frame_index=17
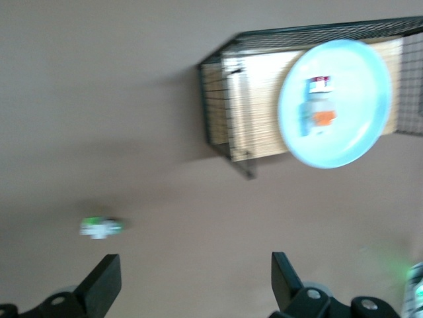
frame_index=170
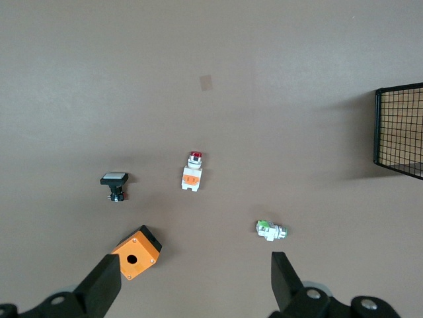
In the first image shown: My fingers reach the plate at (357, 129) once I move 9.4 inches right, 3.6 inches up and 9.8 inches forward.
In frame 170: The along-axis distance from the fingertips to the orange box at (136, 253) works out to 14.1 inches.
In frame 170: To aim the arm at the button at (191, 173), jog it 1.4 inches left and 0.2 inches up.
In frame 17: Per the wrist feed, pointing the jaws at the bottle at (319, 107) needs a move up.
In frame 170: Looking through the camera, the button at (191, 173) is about 21.0 inches away.
